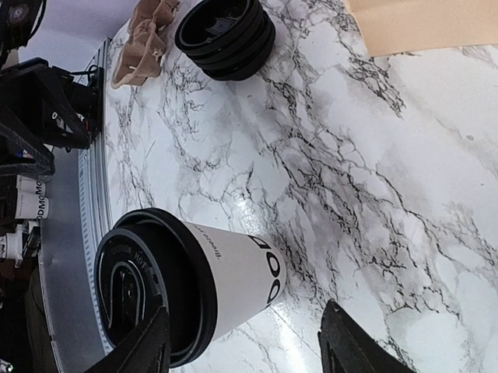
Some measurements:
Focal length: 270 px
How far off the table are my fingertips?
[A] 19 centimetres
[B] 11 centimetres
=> [B]
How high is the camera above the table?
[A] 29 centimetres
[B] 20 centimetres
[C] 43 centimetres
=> [B]
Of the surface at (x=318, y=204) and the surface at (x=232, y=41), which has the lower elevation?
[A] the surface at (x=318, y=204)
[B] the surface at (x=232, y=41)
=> [A]
